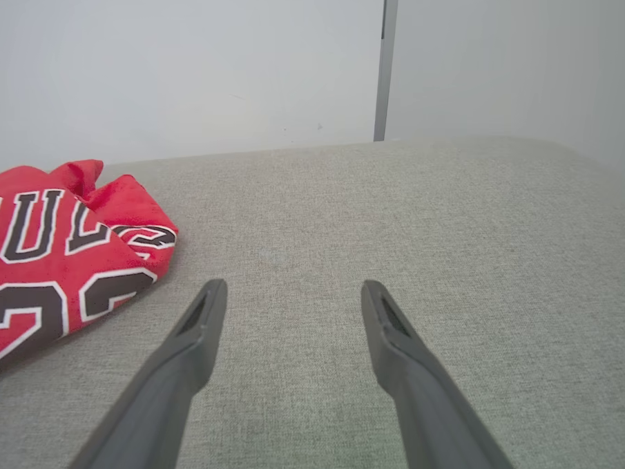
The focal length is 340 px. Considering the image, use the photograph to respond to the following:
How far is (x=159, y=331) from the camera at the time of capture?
0.19 meters

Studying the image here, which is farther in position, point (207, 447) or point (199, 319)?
point (207, 447)

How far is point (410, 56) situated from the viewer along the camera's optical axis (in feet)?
1.96

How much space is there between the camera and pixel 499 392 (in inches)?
6.62

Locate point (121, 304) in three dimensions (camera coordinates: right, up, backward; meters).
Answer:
(-0.121, -0.045, -0.206)

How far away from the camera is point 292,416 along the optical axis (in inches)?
6.27

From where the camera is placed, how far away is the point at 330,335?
7.57 inches

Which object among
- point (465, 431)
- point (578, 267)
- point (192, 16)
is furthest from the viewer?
point (192, 16)

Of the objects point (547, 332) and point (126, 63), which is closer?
point (547, 332)

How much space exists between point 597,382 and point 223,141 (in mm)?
618

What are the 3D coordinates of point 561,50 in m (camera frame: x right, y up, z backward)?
(0.433, 0.321, -0.599)

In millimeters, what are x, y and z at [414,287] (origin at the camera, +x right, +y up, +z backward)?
(64, -34, -220)

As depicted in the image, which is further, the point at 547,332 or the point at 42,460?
the point at 547,332

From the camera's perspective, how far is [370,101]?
0.62 metres

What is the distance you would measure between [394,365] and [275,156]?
349 mm

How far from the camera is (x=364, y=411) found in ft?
0.53

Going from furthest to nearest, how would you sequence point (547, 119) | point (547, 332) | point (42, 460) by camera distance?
point (547, 119) > point (547, 332) > point (42, 460)

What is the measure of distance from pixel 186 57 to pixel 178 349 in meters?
0.60

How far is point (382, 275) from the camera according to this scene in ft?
0.75

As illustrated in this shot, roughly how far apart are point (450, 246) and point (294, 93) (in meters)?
0.45

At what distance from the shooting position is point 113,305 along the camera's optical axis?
0.19 m

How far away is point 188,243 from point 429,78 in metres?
0.56

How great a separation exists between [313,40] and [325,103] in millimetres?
106
